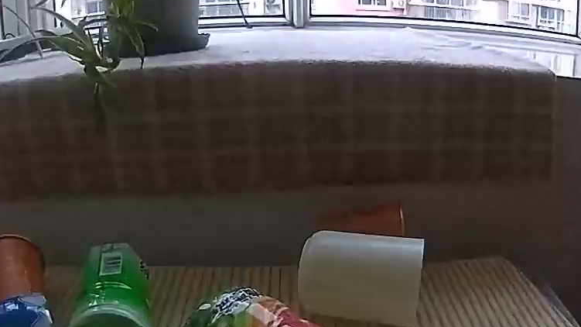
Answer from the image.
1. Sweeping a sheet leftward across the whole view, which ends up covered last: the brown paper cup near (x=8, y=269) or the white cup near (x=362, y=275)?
The brown paper cup
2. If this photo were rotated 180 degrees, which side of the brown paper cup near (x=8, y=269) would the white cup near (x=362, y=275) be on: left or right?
Left
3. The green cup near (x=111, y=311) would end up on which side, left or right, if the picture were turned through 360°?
Left
